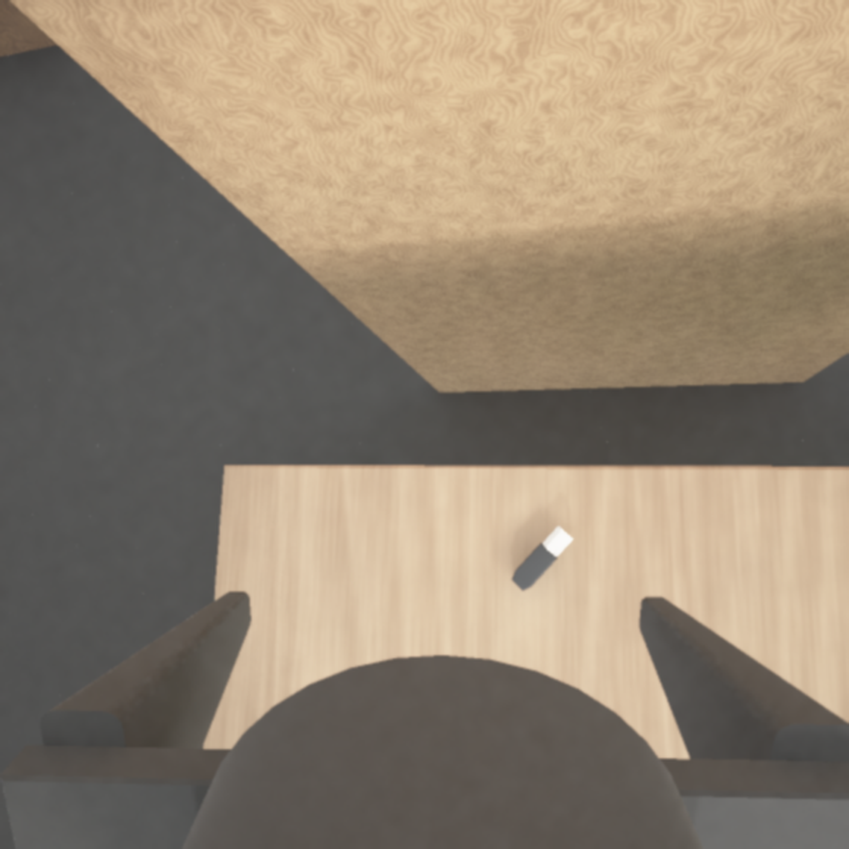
(1) what in-plane offset gets the end effector aligned with the surface at 745,47 in the wrist cam view
Solution: right: 15.6 cm, up: 18.5 cm
(2) what in-plane offset gets the end effector aligned with the surface at 331,155 in the wrist cam view
Solution: left: 7.9 cm, up: 14.9 cm
(3) How far is the plug from me, looking through this camera?
Solution: 38.0 cm
(4) left or right of the jaws: the plug
Solution: right
(5) I need to line up with the surface at 629,526. How far sideways?
Solution: right: 11.6 cm
